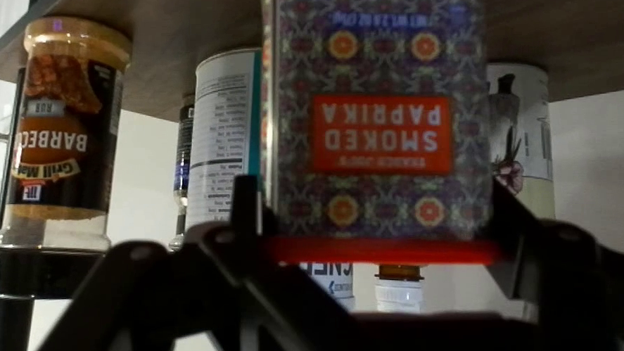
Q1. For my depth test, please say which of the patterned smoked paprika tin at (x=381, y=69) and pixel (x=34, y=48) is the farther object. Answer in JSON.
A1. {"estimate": "pixel (x=34, y=48)"}

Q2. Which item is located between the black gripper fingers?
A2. The tin of smoked paprika

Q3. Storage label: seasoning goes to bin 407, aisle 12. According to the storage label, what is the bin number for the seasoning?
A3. The bin number for the seasoning is 407.

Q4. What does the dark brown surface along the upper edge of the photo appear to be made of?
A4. The dark brown surface appears to be made of wood.

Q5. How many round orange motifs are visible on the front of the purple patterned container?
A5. There are four round orange motifs visible on its front.

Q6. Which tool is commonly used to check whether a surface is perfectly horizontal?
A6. A spirit level

